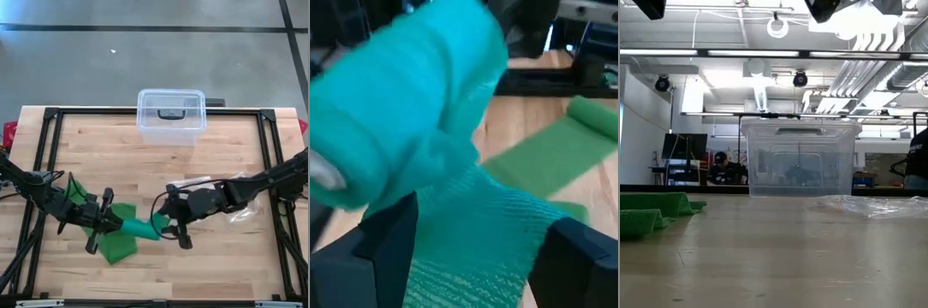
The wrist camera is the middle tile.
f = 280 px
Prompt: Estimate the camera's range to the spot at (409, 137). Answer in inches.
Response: 3.7in

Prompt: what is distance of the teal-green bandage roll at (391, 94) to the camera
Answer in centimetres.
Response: 8.9cm

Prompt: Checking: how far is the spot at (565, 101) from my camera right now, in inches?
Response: 20.3in

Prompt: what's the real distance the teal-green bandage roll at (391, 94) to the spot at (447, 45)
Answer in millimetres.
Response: 32mm

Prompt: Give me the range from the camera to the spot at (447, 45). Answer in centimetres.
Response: 10.5cm

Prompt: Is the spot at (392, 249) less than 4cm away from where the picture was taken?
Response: no

